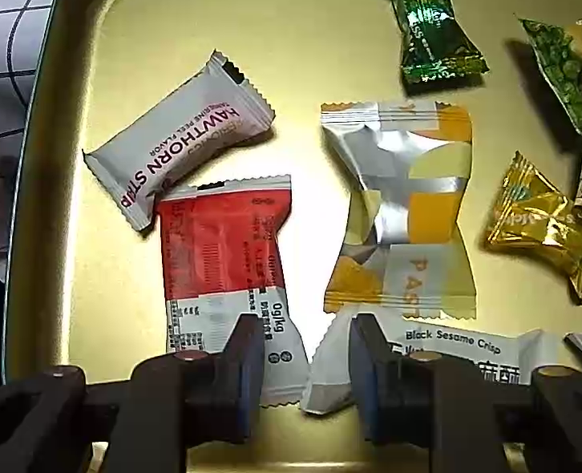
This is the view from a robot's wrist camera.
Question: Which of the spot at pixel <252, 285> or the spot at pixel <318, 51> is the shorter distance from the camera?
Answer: That would be the spot at pixel <252, 285>.

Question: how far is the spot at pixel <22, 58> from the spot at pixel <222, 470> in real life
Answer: 18.1 centimeters

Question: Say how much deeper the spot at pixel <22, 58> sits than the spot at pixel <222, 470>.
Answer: The spot at pixel <22, 58> is 4.7 centimeters farther back.

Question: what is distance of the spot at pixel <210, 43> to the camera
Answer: Somewhere near 21.6 centimeters.

